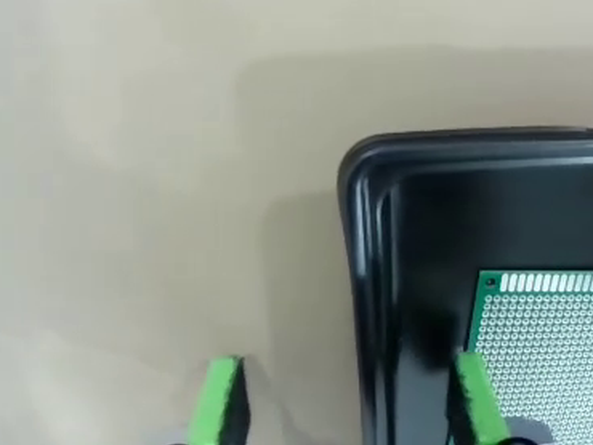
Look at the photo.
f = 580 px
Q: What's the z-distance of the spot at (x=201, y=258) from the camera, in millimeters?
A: 153 millimeters
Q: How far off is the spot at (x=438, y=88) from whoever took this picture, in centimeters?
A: 13.3 centimeters
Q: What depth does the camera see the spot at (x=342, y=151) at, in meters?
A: 0.140 meters
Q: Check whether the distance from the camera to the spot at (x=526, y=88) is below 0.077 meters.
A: No
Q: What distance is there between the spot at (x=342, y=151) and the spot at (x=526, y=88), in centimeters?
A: 4.9 centimeters
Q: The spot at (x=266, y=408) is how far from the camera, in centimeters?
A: 17.3 centimeters
